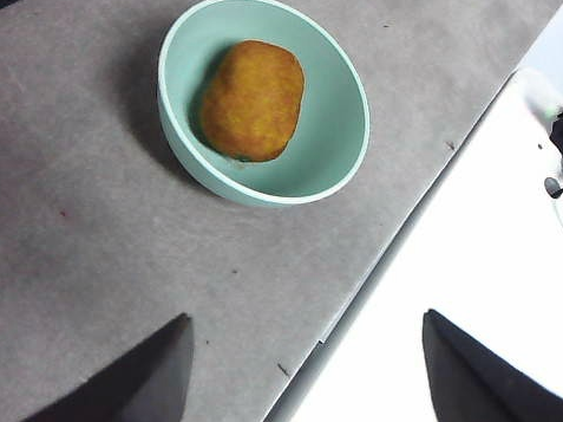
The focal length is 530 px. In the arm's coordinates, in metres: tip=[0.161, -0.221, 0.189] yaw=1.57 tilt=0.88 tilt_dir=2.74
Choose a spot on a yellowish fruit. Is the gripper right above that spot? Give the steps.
Yellowish fruit: pixel (255, 98)
Going straight down, the gripper lands at: (165, 392)
Offset right in the image ≈ 0.022 m
Offset up in the image ≈ 0.144 m
Image right, in the arm's axes = (cos(yaw), sin(yaw)) = (cos(1.57), sin(1.57)) = (0.001, 1.000)
Image up, in the arm's axes = (-sin(yaw), cos(yaw)) = (-1.000, 0.001)
Move = offset right × image right + offset up × image up = 0.022 × (0.001, 1.000) + 0.144 × (-1.000, 0.001) = (-0.144, 0.022) m
Goal = tip + move = (0.161, -0.221) + (-0.144, 0.022) = (0.017, -0.199) m
Length of the move = √((-0.144)² + 0.022²) = 0.146 m
Lined up (within 0.02 m)? 0.146 ≥ 0.02, so no
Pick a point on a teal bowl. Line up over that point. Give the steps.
Teal bowl: pixel (336, 121)
Going straight down, the gripper lands at: (165, 392)
Offset right in the image ≈ 0.078 m
Offset up in the image ≈ 0.152 m
Image right, in the arm's axes = (cos(yaw), sin(yaw)) = (cos(1.57), sin(1.57)) = (0.001, 1.000)
Image up, in the arm's axes = (-sin(yaw), cos(yaw)) = (-1.000, 0.001)
Move = offset right × image right + offset up × image up = 0.078 × (0.001, 1.000) + 0.152 × (-1.000, 0.001) = (-0.152, 0.078) m
Goal = tip + move = (0.161, -0.221) + (-0.152, 0.078) = (0.009, -0.143) m
Length of the move = √((-0.152)² + 0.078²) = 0.171 m
Lined up before moving (within 0.02 m)? 0.171 ≥ 0.02, so no
